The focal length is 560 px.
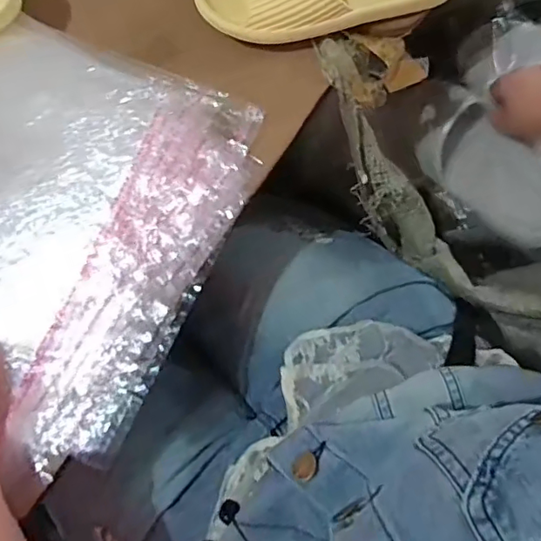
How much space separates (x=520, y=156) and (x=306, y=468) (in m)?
0.41

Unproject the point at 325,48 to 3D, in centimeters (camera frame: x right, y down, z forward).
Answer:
(5.4, -21.5, 50.1)

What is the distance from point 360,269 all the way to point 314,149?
19.7 cm

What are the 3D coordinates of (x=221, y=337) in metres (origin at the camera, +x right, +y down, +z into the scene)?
(-0.045, 0.061, 0.621)

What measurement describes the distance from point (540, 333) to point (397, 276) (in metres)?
0.18

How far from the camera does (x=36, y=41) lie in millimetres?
497

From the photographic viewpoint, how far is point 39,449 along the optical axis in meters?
0.45

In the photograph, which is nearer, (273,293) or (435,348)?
(435,348)

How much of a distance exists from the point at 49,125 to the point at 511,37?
1.723ft

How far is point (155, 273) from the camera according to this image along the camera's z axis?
0.46 meters

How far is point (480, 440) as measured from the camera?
0.28 m

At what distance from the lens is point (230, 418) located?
57.5 centimetres

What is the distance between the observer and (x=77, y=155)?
45.8 centimetres

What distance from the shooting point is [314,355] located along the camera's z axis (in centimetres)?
54.3

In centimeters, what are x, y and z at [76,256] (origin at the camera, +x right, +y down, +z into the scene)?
(-14.0, -1.7, 44.3)

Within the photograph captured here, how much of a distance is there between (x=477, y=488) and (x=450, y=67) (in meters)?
0.65

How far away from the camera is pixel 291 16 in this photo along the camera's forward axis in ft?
1.54

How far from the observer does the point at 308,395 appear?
1.629 feet

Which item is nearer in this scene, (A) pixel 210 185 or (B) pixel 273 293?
(A) pixel 210 185
